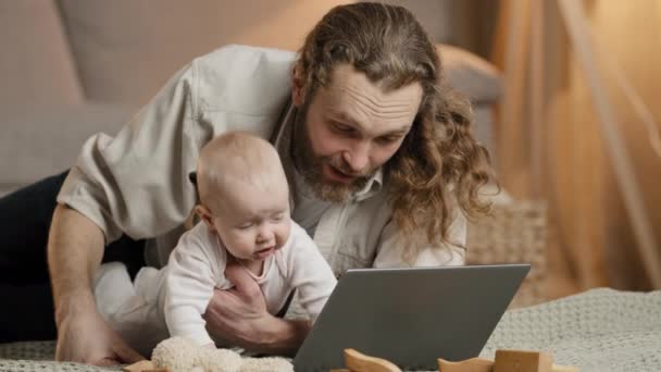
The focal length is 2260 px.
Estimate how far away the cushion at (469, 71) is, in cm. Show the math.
Edge pixels: (436, 46), (503, 91)
True size ≈ 15.5 cm
Size in pixels = √((503 - 436)² + (91 - 46)²) = 81 px
Distance = focal length · true size / size in pixels = 2260 · 15.5 / 81 = 432.5 cm
